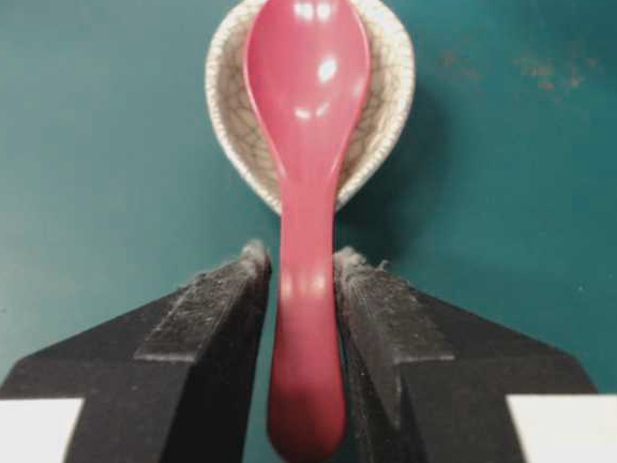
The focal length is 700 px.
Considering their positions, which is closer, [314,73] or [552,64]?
[314,73]

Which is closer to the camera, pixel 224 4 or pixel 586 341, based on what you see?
pixel 586 341

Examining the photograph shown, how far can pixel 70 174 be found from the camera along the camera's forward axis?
22.9 cm

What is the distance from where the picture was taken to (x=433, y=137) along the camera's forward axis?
23.5 centimetres

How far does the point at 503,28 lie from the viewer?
10.46 inches

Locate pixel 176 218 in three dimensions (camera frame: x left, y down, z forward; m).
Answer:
(0.041, -0.004, 0.218)

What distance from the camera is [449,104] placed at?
0.244 metres

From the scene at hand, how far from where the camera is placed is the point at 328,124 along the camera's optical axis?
0.201m

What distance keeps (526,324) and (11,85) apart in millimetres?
194

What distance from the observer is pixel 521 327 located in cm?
19.6

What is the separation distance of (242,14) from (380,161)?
0.234 feet

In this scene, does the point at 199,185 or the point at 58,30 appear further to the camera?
the point at 58,30

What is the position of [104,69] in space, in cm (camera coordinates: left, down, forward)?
(7.5, -5.9, 25.6)

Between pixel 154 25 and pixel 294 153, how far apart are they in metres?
0.108

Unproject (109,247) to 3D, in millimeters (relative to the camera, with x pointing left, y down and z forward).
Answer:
(61, 5, 212)

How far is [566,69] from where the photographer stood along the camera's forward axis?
0.253m

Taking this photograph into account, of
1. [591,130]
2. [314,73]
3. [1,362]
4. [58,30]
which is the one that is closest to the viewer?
[1,362]

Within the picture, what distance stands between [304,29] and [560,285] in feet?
0.365

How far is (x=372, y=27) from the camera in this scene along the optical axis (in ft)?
0.757

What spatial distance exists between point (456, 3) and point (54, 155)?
162 millimetres

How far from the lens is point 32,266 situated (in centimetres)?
20.9

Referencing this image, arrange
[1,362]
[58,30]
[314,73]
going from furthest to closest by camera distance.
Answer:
[58,30] → [314,73] → [1,362]

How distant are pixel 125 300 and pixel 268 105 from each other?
0.234ft
